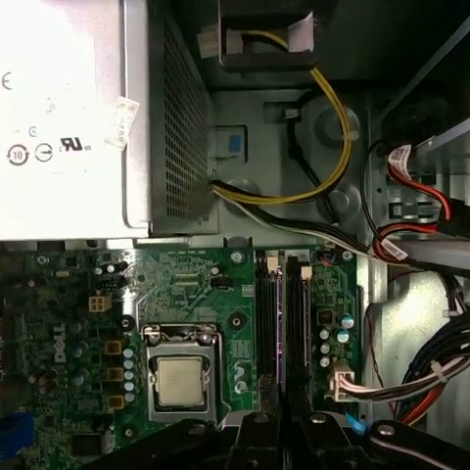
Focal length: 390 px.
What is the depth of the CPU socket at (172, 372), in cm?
26.0
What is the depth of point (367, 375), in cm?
26.4
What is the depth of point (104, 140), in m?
0.117
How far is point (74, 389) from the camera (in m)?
0.263
